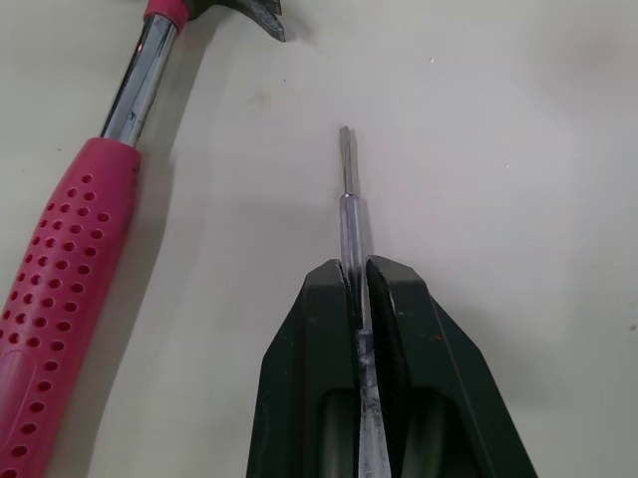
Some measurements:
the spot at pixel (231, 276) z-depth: 107 mm
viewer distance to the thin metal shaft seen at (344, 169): 115 mm
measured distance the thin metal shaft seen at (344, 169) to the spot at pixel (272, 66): 42 mm
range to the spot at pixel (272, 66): 124 mm
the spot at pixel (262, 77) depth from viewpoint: 123 mm
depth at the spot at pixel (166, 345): 103 mm
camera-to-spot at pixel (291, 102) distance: 121 mm
